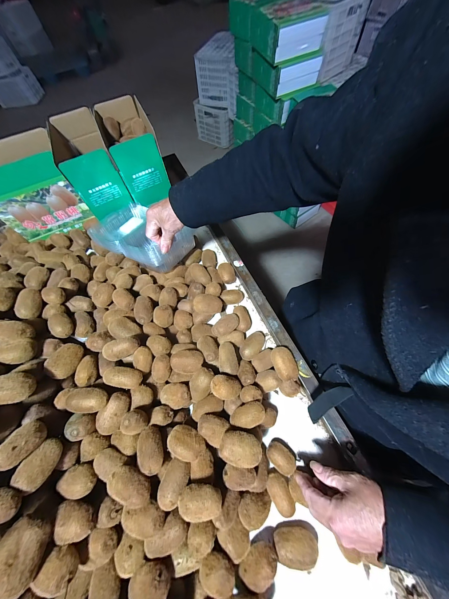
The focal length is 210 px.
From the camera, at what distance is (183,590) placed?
319 millimetres

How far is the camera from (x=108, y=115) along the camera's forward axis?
658mm

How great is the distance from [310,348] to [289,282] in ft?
3.309

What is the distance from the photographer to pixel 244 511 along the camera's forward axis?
1.114ft

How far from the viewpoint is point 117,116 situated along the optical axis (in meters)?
0.664

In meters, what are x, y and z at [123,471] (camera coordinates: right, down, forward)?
(-0.148, 0.253, 0.316)

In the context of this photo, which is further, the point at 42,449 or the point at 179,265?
the point at 179,265

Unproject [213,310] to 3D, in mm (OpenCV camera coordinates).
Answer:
(-25, 27, 502)

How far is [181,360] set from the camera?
1.382 feet

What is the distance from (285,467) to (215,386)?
0.185m

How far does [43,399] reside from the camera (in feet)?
1.248

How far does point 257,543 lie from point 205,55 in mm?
2505

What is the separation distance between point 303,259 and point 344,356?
1.298 m

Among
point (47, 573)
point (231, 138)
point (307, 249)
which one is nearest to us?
point (47, 573)

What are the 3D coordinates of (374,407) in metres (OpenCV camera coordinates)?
(0.144, 0.103, 0.206)

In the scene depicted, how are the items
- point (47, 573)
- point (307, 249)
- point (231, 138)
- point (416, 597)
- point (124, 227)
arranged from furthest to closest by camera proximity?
1. point (231, 138)
2. point (307, 249)
3. point (124, 227)
4. point (416, 597)
5. point (47, 573)

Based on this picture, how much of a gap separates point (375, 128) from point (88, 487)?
0.573 metres

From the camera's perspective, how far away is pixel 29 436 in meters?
0.315

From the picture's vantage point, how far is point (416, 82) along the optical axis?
154 millimetres

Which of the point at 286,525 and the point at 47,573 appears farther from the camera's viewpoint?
the point at 286,525

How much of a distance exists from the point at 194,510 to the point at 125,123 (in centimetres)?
96.5

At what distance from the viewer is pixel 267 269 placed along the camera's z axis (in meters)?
1.477

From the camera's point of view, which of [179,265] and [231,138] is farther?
[231,138]
